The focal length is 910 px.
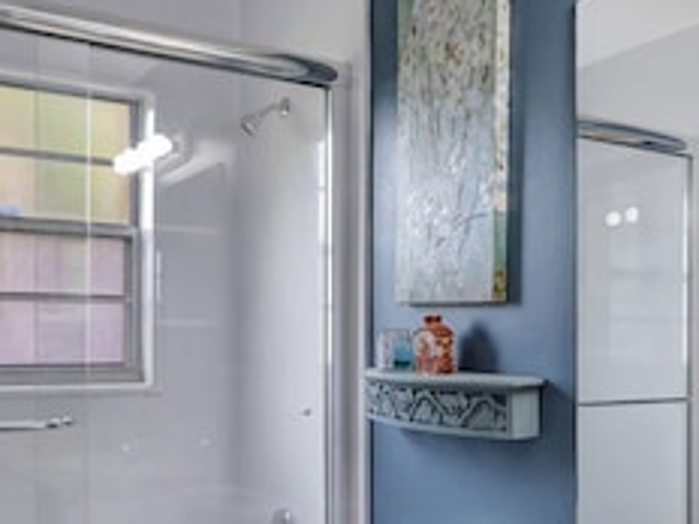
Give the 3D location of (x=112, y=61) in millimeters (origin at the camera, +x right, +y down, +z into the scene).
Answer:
(-643, -543, 2590)

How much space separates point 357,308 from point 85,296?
2.85ft

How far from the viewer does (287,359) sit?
265 centimetres

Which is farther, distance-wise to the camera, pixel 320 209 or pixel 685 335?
pixel 320 209

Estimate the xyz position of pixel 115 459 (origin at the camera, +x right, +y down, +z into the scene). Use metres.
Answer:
(-0.68, 0.59, 2.70)

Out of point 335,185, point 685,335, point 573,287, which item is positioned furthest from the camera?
point 335,185

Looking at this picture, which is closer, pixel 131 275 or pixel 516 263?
pixel 516 263

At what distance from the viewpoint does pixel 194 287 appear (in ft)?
9.24

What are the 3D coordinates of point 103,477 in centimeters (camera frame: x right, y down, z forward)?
(-72, 64, 268)

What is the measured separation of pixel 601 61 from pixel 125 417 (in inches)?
69.1

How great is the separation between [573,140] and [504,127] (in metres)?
0.19

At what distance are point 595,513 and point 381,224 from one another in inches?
39.2

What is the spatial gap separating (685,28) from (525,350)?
691mm

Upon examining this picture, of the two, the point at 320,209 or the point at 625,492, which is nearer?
the point at 625,492

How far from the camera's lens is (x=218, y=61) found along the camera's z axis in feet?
8.07

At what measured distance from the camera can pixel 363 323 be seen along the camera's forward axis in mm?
2419

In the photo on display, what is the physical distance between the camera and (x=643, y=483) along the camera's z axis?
4.98 feet

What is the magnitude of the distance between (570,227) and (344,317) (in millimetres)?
900

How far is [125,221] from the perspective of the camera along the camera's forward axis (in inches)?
110

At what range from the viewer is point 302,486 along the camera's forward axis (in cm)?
258

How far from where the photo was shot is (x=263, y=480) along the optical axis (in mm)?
2725

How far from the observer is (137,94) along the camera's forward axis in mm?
2680

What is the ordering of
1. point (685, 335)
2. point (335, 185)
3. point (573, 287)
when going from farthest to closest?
point (335, 185)
point (573, 287)
point (685, 335)
